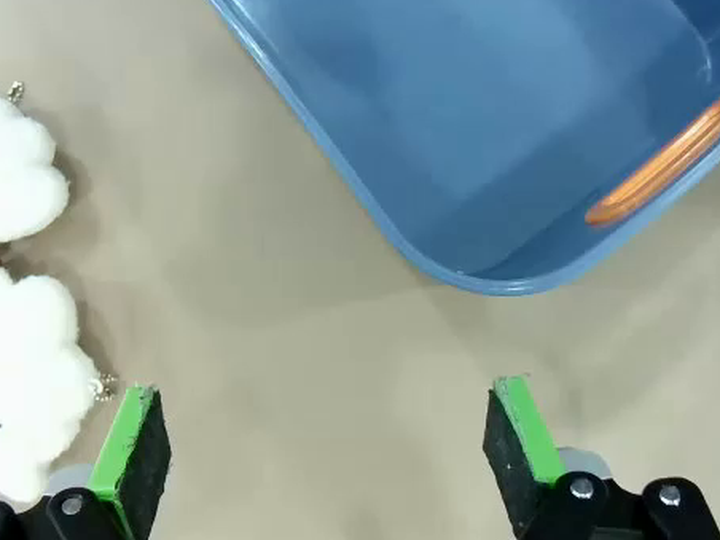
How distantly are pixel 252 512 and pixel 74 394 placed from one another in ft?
0.304

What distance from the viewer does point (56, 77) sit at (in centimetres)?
26.0

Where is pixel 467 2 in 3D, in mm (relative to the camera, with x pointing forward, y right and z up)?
(248, 52, 125)

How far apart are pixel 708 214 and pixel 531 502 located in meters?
0.198

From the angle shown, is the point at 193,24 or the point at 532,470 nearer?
the point at 532,470

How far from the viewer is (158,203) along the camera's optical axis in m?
0.251

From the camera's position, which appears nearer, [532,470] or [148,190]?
[532,470]

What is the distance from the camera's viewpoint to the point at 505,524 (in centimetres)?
23.0

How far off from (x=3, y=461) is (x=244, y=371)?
0.383 feet

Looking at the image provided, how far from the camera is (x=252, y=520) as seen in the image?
0.779ft

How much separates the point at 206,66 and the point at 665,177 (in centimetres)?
20.4

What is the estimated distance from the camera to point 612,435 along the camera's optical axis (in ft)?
0.762

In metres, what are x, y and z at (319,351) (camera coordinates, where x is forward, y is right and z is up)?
(0.241, -0.017, -0.034)

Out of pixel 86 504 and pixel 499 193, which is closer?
pixel 86 504

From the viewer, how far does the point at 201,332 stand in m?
0.245

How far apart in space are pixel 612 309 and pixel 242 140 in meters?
0.180

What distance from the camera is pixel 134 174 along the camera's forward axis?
0.253 metres

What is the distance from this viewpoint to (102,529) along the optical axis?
8.6 centimetres

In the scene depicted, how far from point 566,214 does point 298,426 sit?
0.145 meters

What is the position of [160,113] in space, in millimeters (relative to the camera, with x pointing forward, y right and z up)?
(255, -94, 73)

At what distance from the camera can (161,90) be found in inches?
10.07
